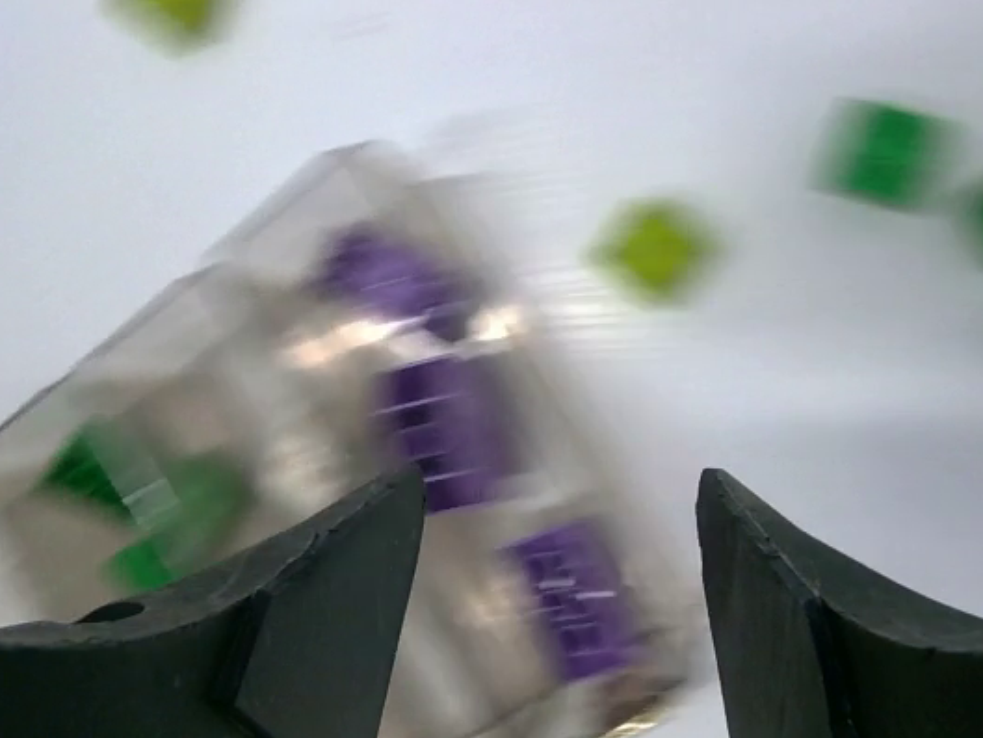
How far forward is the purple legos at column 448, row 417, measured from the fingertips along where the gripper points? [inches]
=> Around 4.0 in forward.
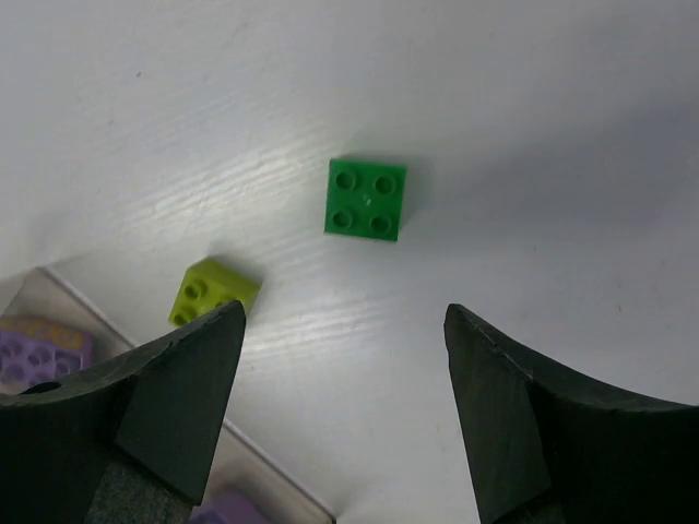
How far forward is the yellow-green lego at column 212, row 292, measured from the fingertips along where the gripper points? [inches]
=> Around 1.4 in forward.
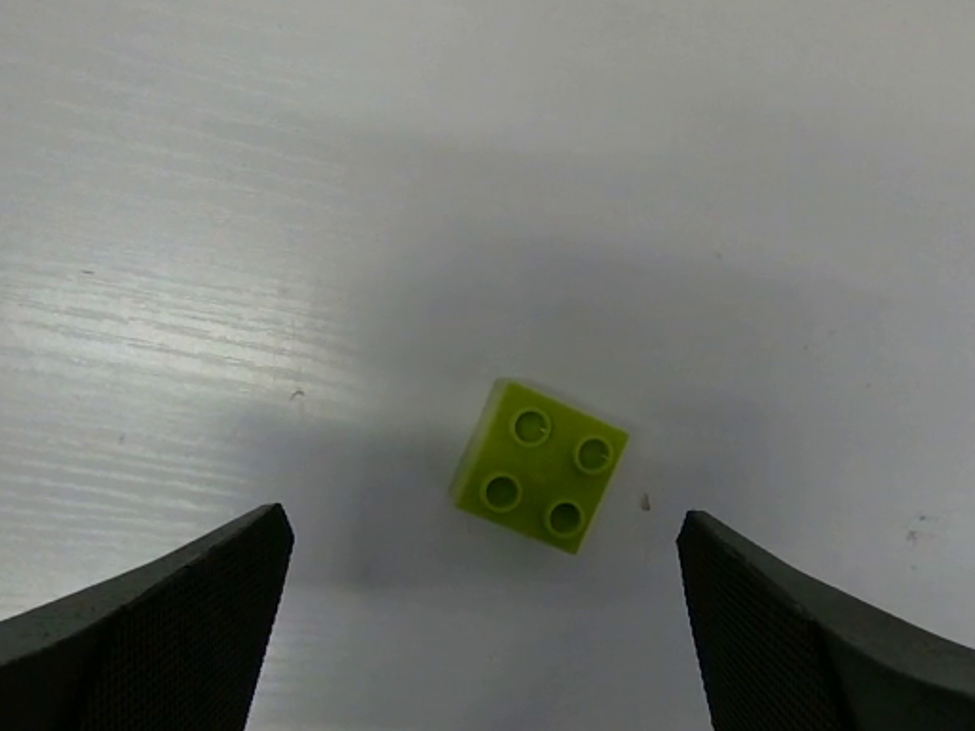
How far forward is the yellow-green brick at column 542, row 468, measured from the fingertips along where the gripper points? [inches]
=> Around 0.9 in forward.
